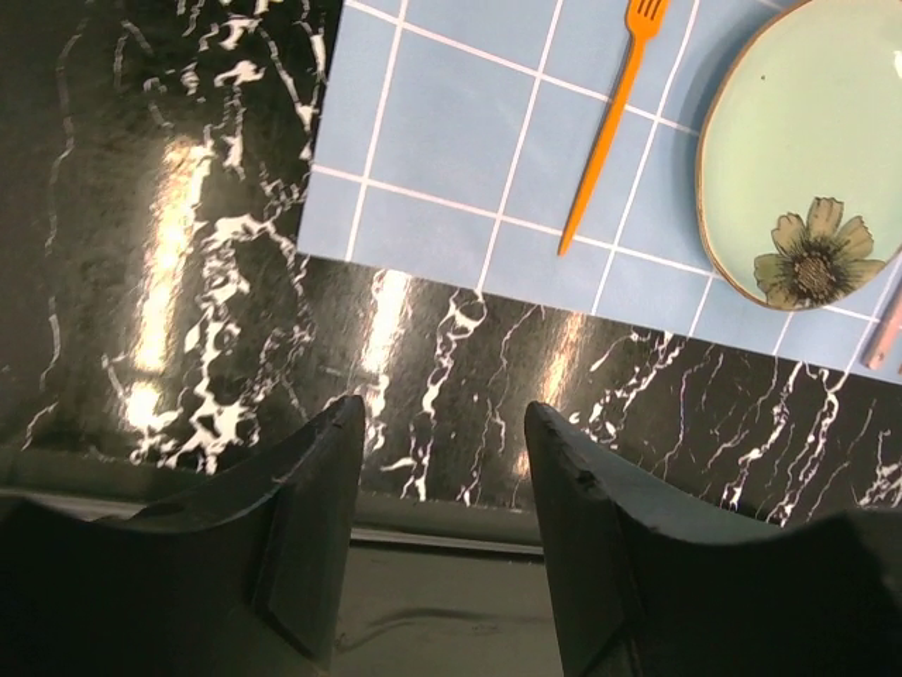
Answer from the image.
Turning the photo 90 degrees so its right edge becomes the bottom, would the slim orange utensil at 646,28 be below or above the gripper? below
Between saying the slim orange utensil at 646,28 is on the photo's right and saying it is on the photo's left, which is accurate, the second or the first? the first
